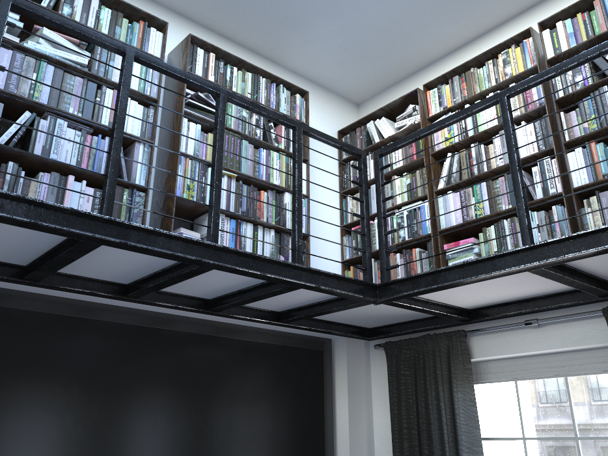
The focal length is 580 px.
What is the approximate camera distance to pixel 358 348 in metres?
4.35

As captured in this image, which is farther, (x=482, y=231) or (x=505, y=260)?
(x=482, y=231)

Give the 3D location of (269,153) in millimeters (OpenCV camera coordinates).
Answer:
(-231, -502, 3875)

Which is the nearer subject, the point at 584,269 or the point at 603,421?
the point at 584,269

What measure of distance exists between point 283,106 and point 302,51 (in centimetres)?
63

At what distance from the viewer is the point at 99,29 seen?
3265 millimetres

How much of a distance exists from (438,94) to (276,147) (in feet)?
4.10

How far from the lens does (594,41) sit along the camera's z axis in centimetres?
331

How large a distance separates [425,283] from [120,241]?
5.12ft

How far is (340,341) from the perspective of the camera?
14.2 ft

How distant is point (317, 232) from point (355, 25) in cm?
156

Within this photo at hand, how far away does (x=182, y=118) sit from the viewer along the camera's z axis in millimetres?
3441

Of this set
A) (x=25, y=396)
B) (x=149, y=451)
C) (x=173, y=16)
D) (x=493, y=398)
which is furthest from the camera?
(x=173, y=16)

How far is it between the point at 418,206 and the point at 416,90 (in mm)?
917

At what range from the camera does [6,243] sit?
251 centimetres

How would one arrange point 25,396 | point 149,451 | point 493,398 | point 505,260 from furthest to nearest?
point 493,398 > point 149,451 > point 25,396 > point 505,260

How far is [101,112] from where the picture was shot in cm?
311

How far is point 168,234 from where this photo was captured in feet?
7.95

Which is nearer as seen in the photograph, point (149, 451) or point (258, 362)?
point (149, 451)

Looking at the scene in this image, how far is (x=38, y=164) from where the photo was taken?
2.87 m

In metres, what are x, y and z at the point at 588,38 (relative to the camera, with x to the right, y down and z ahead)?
(1.66, -1.11, 3.33)

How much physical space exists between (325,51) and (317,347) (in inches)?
88.7

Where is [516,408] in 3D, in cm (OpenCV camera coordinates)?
(130, 111, 363)
